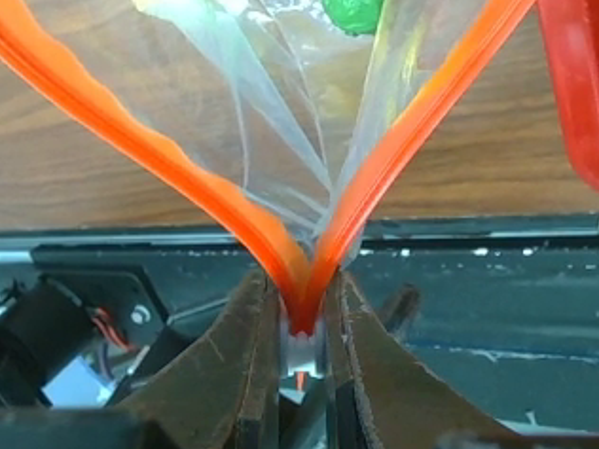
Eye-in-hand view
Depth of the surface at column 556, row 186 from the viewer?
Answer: approximately 0.318 meters
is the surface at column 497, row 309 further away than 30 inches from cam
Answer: no
